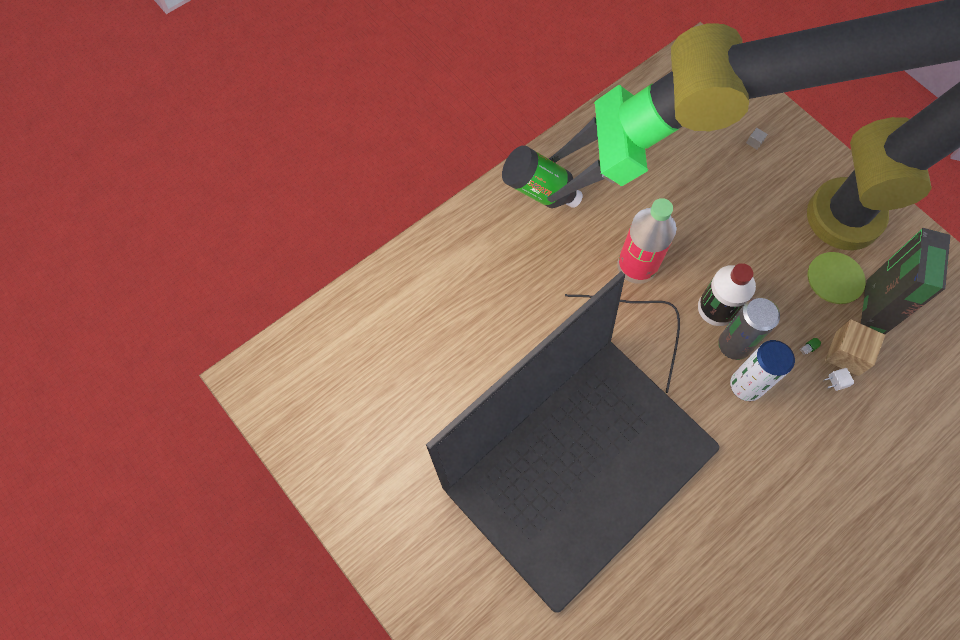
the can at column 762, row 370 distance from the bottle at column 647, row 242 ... 0.25 metres
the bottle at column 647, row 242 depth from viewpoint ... 1.19 metres
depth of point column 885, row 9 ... 2.70 metres
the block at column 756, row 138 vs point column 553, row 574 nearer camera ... point column 553, row 574
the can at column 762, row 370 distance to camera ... 1.12 metres
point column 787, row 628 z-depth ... 1.11 metres
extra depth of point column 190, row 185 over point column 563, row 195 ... 1.17 metres
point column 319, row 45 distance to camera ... 2.62 metres
